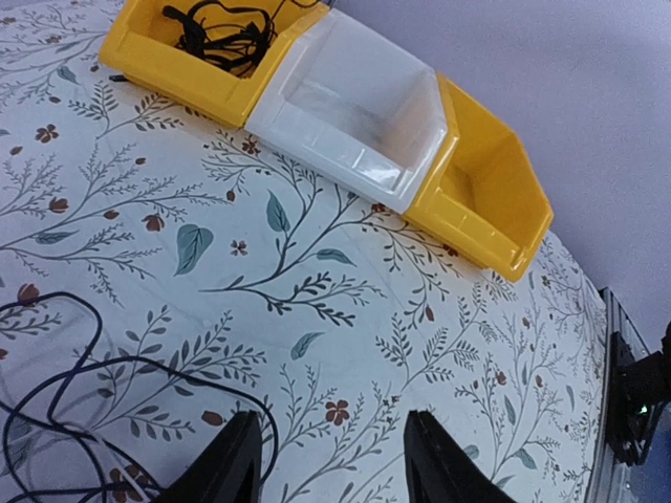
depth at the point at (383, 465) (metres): 0.16
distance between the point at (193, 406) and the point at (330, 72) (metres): 0.32
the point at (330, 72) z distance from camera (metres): 0.34
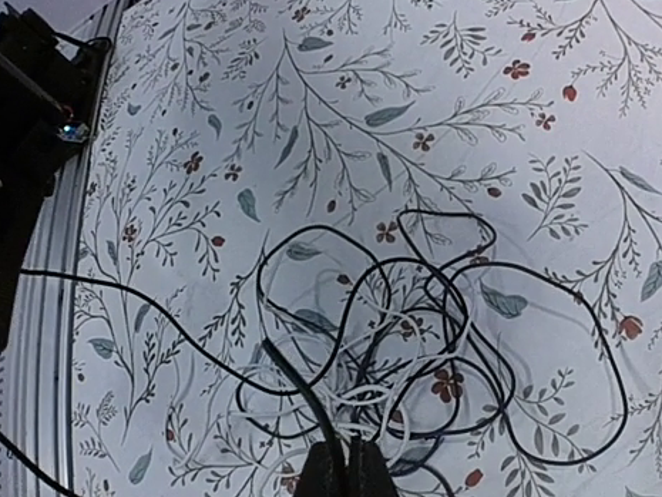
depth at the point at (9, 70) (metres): 0.14
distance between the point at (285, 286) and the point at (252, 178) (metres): 0.09
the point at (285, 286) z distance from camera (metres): 0.29
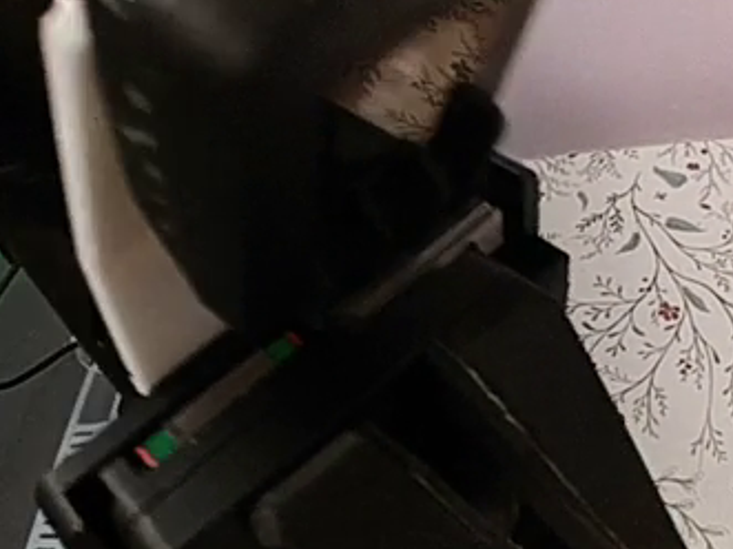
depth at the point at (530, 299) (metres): 0.11
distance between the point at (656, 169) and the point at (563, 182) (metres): 0.08
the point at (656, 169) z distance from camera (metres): 0.60
